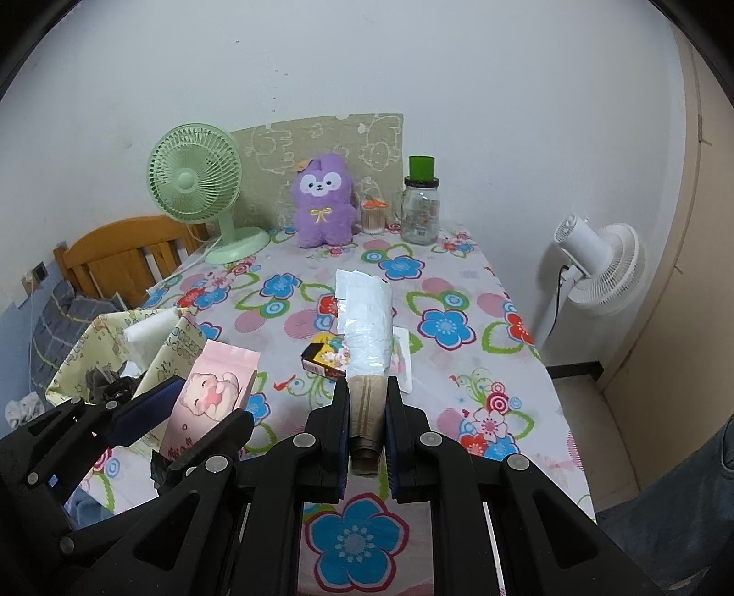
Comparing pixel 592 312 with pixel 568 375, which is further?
pixel 568 375

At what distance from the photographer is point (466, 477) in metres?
0.061

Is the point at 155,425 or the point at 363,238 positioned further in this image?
the point at 363,238

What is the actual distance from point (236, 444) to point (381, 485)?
0.161 m

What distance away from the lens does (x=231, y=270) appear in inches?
21.40

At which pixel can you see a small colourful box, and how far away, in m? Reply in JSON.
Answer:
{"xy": [324, 360], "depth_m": 0.313}

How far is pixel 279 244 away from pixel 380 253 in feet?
0.799

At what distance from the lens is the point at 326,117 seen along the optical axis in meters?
0.538

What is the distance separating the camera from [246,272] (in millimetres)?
533

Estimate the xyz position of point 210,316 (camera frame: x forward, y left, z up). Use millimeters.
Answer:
(423, 258, -4)

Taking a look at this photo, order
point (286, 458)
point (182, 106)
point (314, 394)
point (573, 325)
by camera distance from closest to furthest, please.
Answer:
1. point (286, 458)
2. point (314, 394)
3. point (182, 106)
4. point (573, 325)

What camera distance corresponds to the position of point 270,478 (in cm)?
6.1

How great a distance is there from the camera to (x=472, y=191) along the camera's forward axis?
63.5 cm

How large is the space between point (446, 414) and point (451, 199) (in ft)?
1.850

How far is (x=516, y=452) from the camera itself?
0.228 m

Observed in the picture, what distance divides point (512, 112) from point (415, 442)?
0.753 metres

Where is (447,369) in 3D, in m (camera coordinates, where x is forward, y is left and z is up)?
(0.321, -0.099, -0.066)

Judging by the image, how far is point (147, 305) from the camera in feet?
1.523
